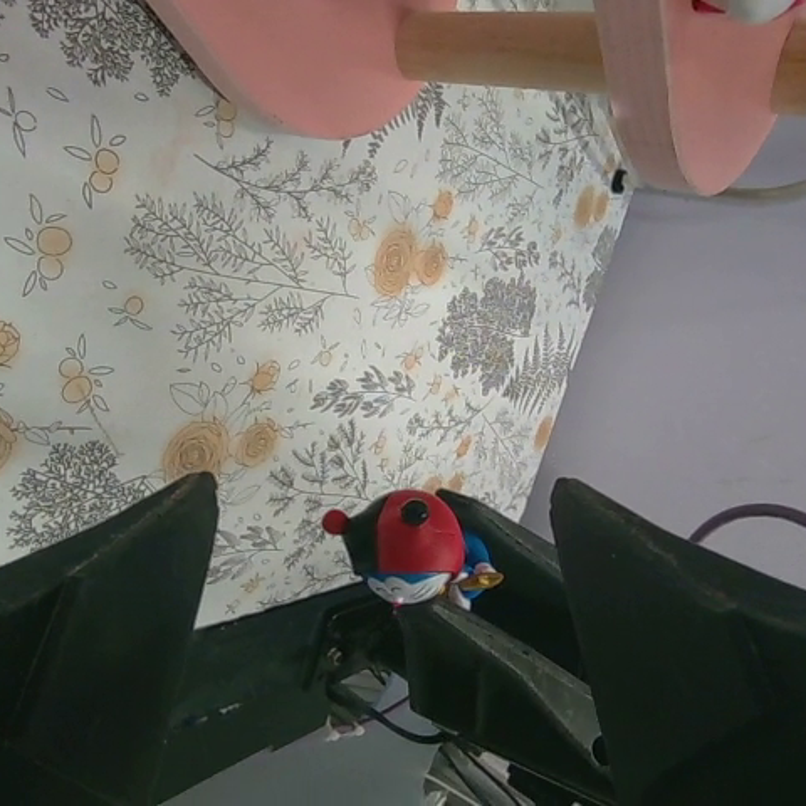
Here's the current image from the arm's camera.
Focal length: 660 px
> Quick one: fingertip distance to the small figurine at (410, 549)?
0.7 inches
